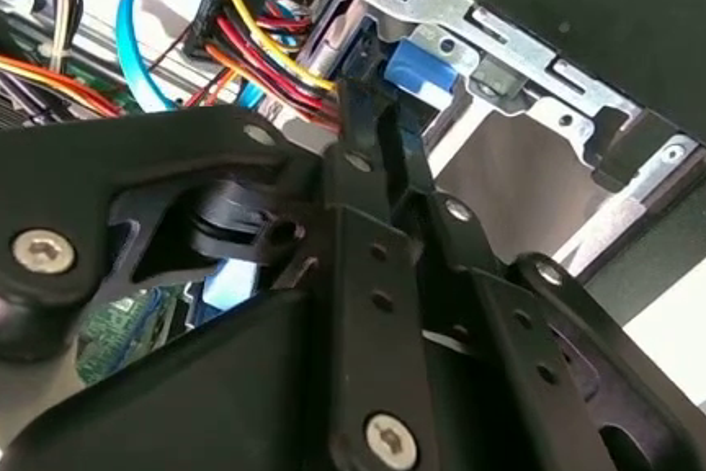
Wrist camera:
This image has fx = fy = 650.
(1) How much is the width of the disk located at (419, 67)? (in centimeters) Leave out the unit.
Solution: 1.1
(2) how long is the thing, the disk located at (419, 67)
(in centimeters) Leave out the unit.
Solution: 1.7
